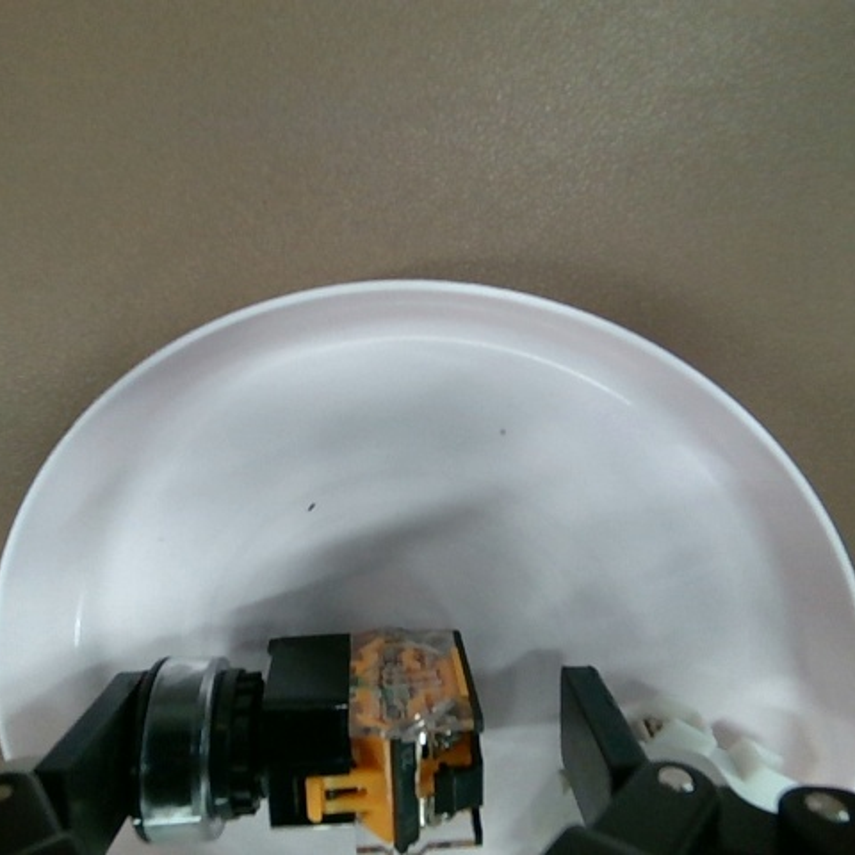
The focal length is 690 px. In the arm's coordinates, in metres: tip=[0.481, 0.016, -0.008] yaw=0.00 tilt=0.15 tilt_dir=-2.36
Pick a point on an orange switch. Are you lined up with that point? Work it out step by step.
Orange switch: pixel (364, 731)
Spot straight below the gripper: (357, 681)
Offset right in the picture ≈ 0.007 m
Offset up in the picture ≈ 0.014 m (as if seen from straight overhead; perspective puts the point's pixel below the landing spot)
Picture right, in the arm's axes = (cos(yaw), sin(yaw)) = (cos(0.00), sin(0.00)) = (1.000, 0.000)
Picture up, in the arm's axes = (-sin(yaw), cos(yaw)) = (0.000, 1.000)
Move = offset right × picture right + offset up × picture up = 0.007 × (1.000, 0.000) + 0.014 × (0.000, 1.000) = (0.007, 0.014) m
New position = tip + move = (0.481, 0.016) + (0.007, 0.014) = (0.488, 0.030) m
Length of the move = √(0.007² + 0.014²) = 0.016 m
Lined up (within 0.02 m)? 0.016 < 0.02, so yes
